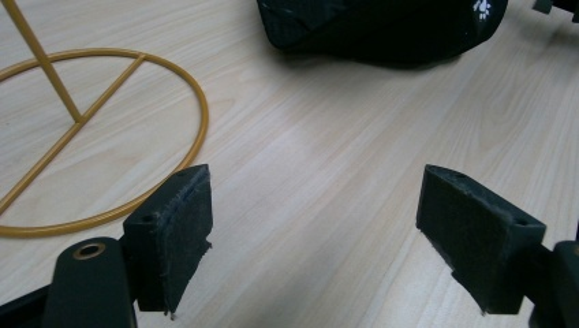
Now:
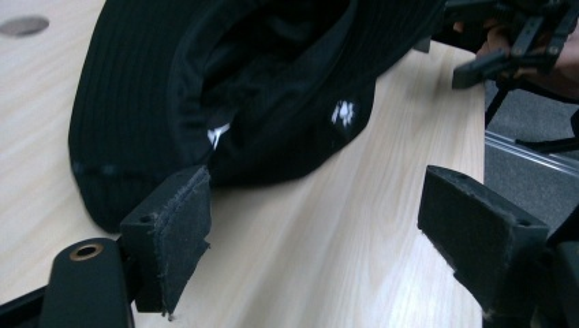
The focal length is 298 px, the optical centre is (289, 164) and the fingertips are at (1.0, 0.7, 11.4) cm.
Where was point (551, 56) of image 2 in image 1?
out of view
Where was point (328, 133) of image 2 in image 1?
[465, 21]
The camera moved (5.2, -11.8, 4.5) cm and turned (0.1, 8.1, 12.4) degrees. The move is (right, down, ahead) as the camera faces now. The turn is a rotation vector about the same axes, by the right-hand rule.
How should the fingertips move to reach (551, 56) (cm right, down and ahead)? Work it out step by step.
Match in image 1: out of view, so can't triangulate
Depth ≈ 23.4 cm
Right of the camera ≈ 20.8 cm
Down from the camera ≈ -8.5 cm
From the fingertips = (right, down, depth) - fingertips = (20.8, -8.5, 23.4) - (1.0, 0.7, 11.4) = (19.8, -9.2, 12.0) cm
Would the fingertips close on that exact spot? no
